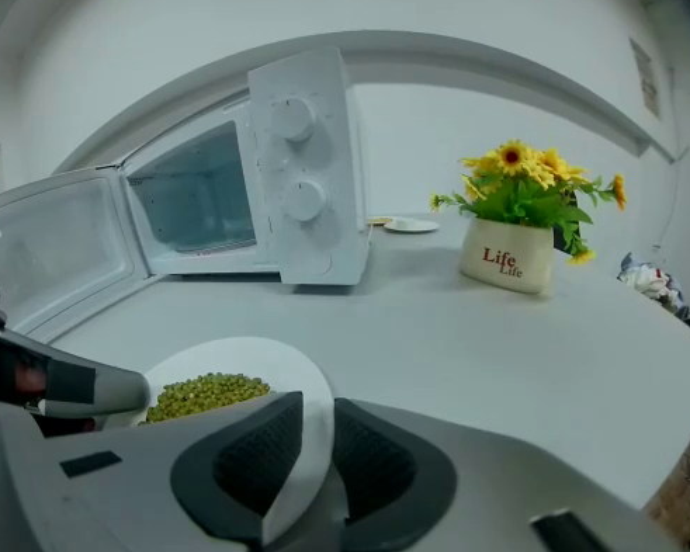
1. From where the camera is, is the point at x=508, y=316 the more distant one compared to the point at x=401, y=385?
Yes.
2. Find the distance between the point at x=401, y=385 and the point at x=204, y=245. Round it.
The straight-line distance between the point at x=401, y=385 and the point at x=204, y=245 is 17 inches.
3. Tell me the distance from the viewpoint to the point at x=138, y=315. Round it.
By my estimate, the point at x=138, y=315 is 9 inches from the camera.
